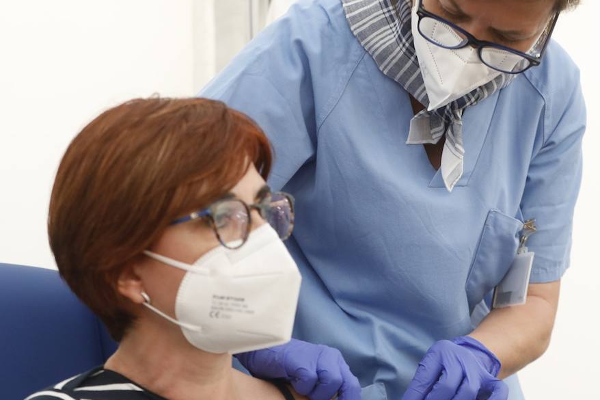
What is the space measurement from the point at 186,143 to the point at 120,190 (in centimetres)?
10

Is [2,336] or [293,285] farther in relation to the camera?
[2,336]

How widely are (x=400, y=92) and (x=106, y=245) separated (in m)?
0.56

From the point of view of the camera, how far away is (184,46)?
2.91 metres

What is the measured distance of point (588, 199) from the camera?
126 inches

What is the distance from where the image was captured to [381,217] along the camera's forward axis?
140cm

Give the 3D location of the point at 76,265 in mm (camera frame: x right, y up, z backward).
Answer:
(-274, -81, -1150)

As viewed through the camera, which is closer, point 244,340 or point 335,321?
point 244,340

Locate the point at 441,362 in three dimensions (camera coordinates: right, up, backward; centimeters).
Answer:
(20, -23, -131)

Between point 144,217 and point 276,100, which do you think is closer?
point 144,217

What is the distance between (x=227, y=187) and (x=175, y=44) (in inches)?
72.7

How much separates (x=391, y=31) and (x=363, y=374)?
52 centimetres

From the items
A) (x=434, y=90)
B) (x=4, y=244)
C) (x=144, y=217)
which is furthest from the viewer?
(x=4, y=244)

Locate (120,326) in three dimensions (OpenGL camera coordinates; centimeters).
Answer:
(-23, -16, -120)

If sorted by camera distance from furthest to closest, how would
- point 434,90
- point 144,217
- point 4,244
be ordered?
point 4,244 > point 434,90 > point 144,217

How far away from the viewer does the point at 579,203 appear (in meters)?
3.23

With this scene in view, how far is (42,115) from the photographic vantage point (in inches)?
104

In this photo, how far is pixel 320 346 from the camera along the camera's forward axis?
1.31m

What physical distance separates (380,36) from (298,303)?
425 mm

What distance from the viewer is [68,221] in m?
1.13

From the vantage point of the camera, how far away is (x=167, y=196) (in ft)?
3.60

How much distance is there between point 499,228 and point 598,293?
6.07 ft

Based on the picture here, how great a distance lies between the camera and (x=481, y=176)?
1.46 meters
